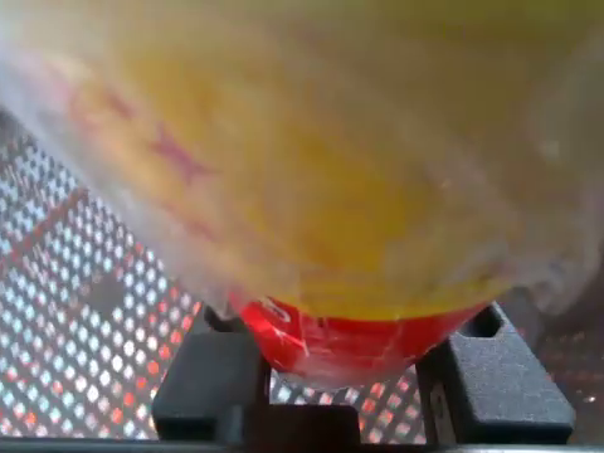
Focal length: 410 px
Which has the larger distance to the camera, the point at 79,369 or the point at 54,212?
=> point at 54,212
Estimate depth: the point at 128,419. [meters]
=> 0.236
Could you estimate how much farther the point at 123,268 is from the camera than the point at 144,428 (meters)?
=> 0.041
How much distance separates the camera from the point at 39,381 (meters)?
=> 0.249
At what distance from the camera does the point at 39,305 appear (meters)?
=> 0.269
